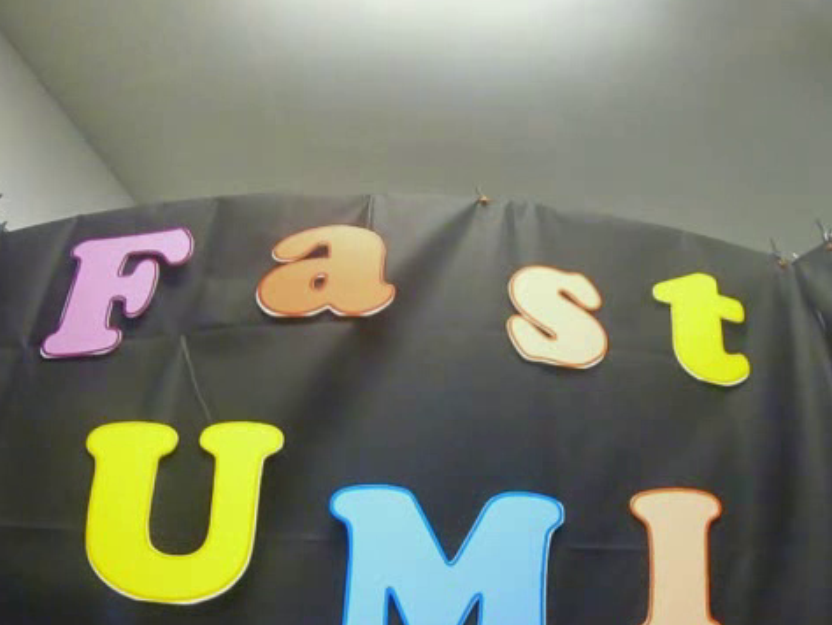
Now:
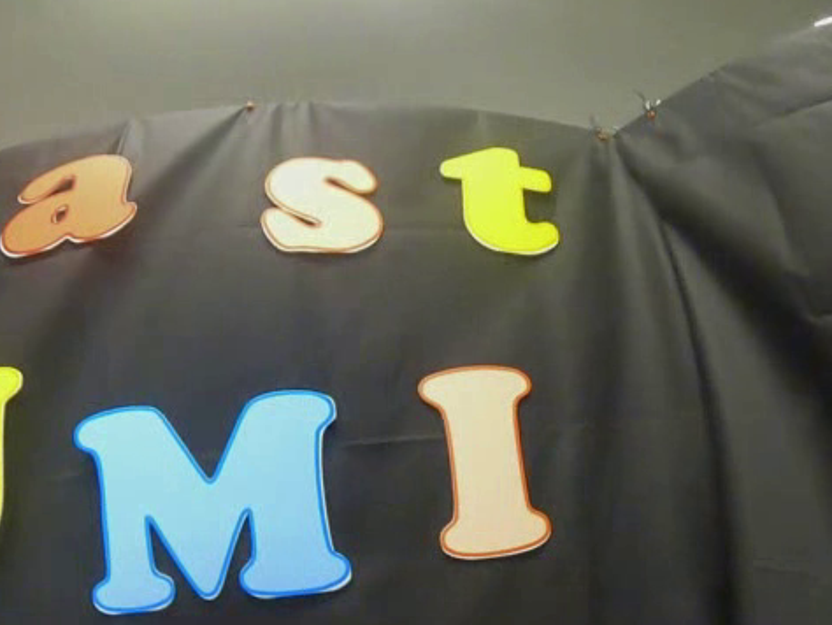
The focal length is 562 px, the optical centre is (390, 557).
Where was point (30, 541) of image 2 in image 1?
[264, 590]
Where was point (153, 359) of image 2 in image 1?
[404, 441]
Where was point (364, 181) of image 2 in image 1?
[591, 297]
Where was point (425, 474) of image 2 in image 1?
[628, 580]
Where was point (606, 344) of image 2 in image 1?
[782, 473]
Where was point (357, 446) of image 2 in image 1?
[576, 549]
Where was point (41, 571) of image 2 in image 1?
[271, 619]
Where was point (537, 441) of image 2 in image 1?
[721, 559]
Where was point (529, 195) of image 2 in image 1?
[726, 325]
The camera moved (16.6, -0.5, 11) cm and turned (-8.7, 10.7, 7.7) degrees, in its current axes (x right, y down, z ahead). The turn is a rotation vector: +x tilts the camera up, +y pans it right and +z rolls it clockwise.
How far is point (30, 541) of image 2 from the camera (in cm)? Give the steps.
In image 1: (264, 590)
Lens distortion: too large to triangulate
Estimated depth ≈ 65.3 cm
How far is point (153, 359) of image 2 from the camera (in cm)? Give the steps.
In image 1: (404, 441)
Lens distortion: too large to triangulate
Estimated depth ≈ 67.8 cm
